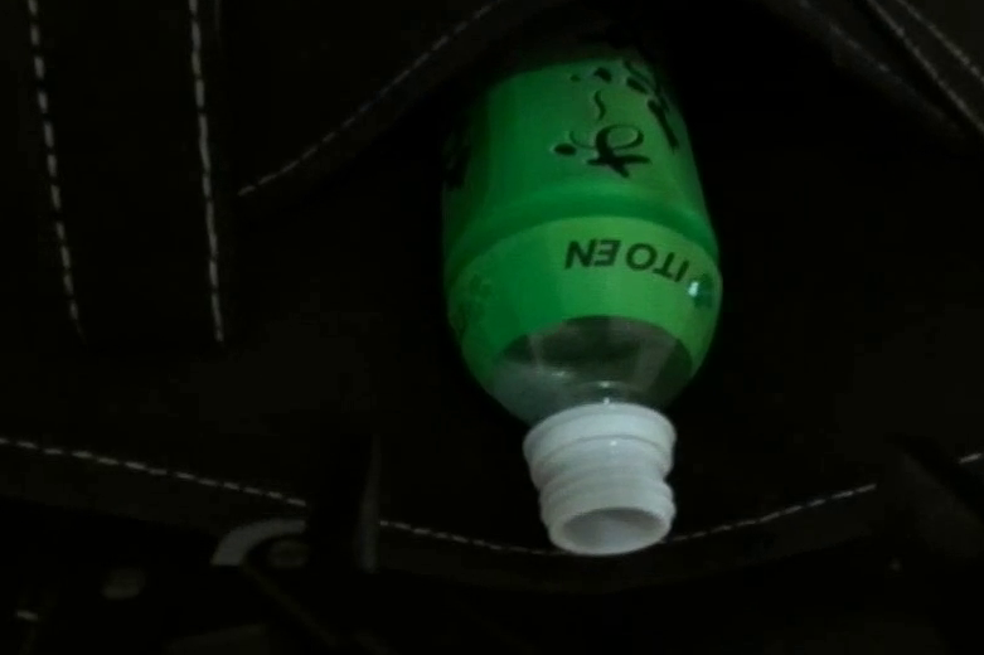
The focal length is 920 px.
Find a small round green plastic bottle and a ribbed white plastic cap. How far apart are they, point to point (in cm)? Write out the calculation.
Small round green plastic bottle: pixel (577, 241), depth ≈ 19.9 cm
Ribbed white plastic cap: pixel (600, 446), depth ≈ 18.8 cm
Gap in the image plane ≈ 4.3 cm
Depth gap = 19.9 - 18.8 = 1.1 cm
Distance = sqrt(gap in the image plane^2 + depth gap^2) = sqrt(4.3^2 + 1.1^2) = 4.4 cm
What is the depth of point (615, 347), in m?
0.20
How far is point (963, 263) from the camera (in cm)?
20.8
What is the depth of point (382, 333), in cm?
21.6
